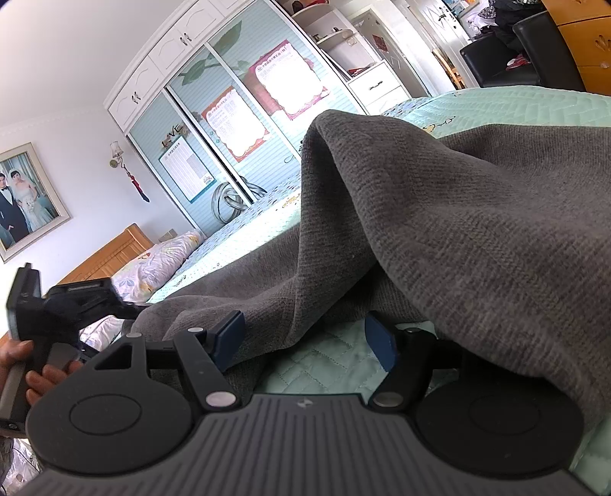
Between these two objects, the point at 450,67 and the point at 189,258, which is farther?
the point at 450,67

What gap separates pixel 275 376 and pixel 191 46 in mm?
2954

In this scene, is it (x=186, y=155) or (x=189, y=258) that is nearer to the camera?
(x=189, y=258)

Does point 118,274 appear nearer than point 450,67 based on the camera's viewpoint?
Yes

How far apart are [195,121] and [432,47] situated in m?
3.470

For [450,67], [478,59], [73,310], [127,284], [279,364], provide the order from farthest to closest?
[450,67] → [127,284] → [478,59] → [73,310] → [279,364]

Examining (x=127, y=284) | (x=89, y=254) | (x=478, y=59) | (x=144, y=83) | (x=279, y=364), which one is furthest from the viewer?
(x=144, y=83)

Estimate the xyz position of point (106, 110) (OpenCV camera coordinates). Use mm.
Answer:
(-2304, -1602, 2365)

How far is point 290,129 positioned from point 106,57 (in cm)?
205.0

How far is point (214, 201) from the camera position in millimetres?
2814

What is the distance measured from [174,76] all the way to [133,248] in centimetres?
173.0

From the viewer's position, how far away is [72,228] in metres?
1.688

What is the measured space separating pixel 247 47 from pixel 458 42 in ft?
5.986

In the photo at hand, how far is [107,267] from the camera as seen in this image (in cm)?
176.3

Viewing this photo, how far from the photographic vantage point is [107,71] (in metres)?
1.933

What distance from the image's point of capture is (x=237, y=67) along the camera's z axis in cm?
211.5

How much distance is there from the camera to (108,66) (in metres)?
1.870

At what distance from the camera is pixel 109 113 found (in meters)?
2.391

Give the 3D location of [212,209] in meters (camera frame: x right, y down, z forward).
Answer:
(-1.001, -0.433, 2.862)

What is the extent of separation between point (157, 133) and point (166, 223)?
98.3 cm

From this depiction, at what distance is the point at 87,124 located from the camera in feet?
6.768

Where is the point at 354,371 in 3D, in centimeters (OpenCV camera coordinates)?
(2.5, 6.5, 14.1)

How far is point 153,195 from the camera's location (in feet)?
8.679
